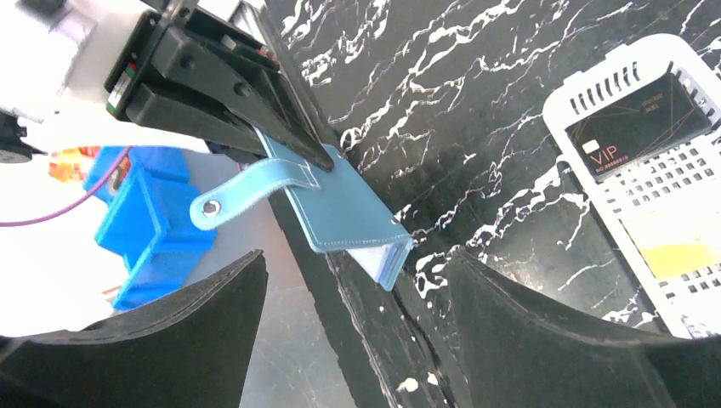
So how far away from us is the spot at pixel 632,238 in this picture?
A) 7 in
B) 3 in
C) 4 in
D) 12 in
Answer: D) 12 in
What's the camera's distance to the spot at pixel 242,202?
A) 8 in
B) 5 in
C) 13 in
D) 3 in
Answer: A) 8 in
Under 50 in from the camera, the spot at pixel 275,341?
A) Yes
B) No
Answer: A) Yes
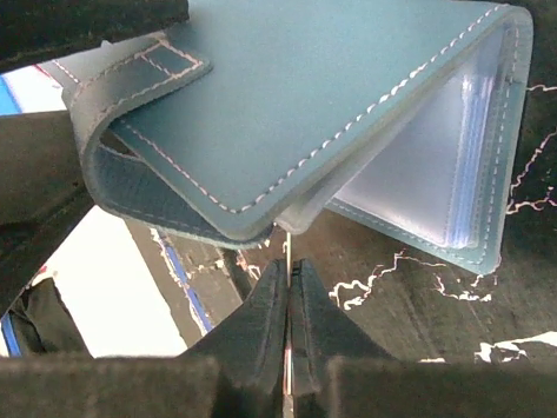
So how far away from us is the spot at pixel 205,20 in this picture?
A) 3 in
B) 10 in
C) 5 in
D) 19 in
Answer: C) 5 in
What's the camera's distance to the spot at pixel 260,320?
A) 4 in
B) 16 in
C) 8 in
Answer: A) 4 in
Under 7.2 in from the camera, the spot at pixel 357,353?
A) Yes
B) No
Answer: A) Yes
